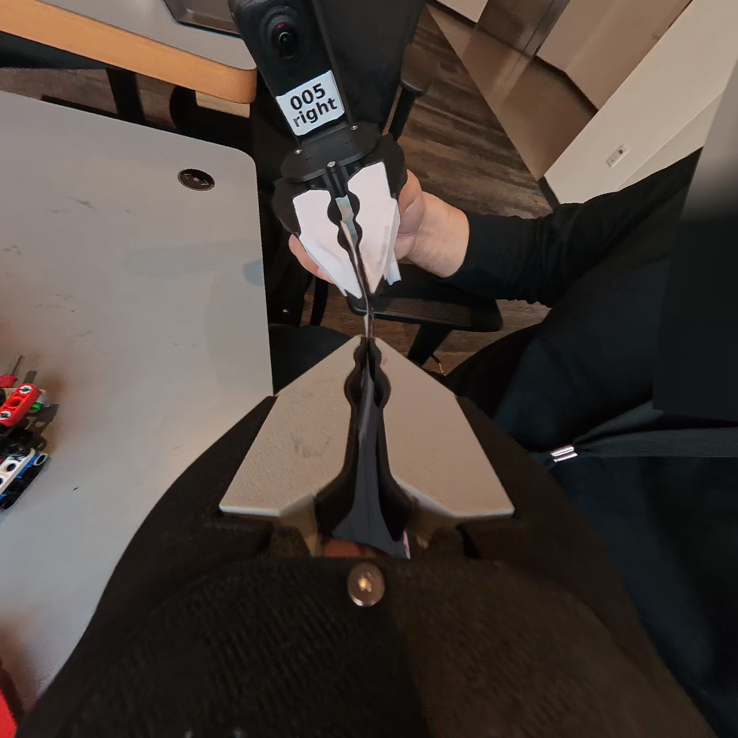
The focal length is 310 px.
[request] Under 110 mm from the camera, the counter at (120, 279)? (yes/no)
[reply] No
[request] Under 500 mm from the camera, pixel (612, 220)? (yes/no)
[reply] Yes
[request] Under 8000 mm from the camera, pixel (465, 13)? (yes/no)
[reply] Yes
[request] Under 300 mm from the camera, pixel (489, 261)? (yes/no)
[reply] No
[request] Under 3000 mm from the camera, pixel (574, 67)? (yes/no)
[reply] No
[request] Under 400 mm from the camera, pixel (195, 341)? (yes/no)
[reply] Yes
